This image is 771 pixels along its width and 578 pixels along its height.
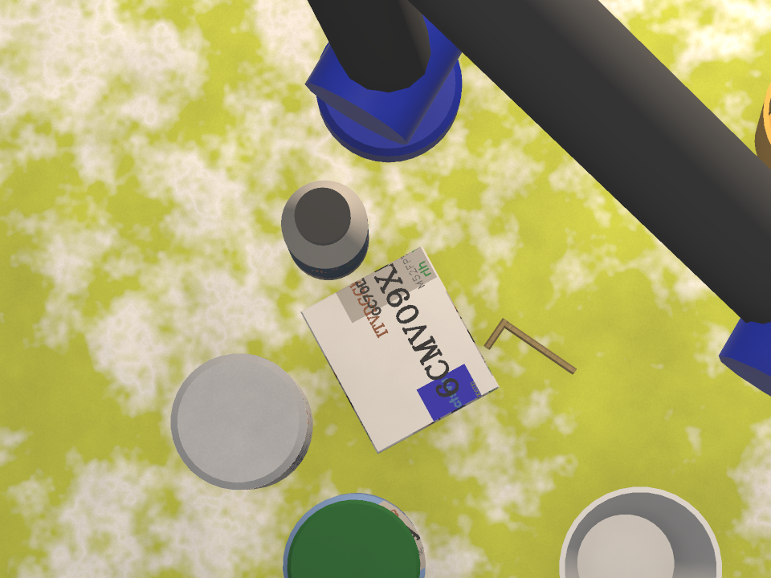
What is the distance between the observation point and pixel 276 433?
4.296 feet

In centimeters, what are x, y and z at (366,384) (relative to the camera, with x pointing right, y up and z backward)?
(-1.1, -5.5, -139.0)

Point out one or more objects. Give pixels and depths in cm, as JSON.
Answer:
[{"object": "box", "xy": [400, 349], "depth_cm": 139.2}, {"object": "bottle", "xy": [325, 229], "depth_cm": 129.4}]

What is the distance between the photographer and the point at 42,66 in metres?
1.44

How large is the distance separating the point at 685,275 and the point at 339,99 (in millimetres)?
253

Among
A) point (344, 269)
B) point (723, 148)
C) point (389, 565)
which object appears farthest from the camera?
point (344, 269)

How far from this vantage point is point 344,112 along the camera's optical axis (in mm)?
1341

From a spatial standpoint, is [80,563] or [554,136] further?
[80,563]

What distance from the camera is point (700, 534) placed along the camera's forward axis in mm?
1341

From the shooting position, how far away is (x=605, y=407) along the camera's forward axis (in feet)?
4.66

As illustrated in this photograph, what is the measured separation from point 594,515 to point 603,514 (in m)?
0.02

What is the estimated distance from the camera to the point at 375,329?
139.3 cm

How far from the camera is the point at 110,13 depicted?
56.65 inches

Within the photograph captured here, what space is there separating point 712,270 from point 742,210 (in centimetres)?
2.8

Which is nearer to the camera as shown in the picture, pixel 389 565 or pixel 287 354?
pixel 389 565

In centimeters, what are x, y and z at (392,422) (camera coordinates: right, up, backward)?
(0.4, -7.7, -138.9)

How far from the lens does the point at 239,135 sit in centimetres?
143.3

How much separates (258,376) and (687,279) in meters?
0.28
